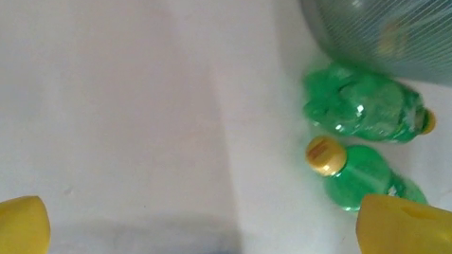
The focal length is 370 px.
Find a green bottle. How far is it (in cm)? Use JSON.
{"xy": [353, 102], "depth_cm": 29.8}
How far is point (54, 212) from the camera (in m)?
0.236
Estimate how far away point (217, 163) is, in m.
0.298
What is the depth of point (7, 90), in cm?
21.6
